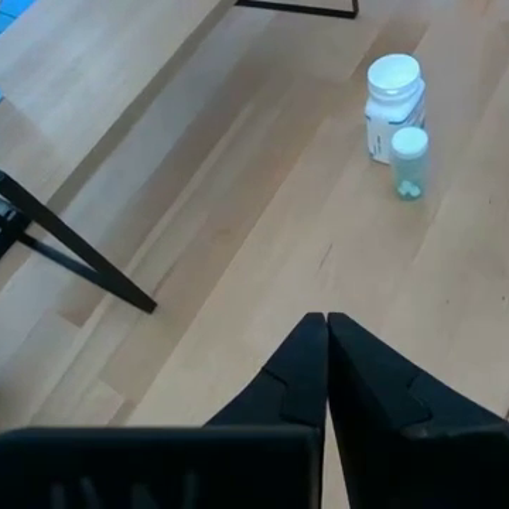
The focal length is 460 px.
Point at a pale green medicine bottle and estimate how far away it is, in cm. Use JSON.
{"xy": [409, 157], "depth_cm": 33.9}
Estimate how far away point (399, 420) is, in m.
0.060
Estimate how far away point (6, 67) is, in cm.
36.8
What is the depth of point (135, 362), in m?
0.378
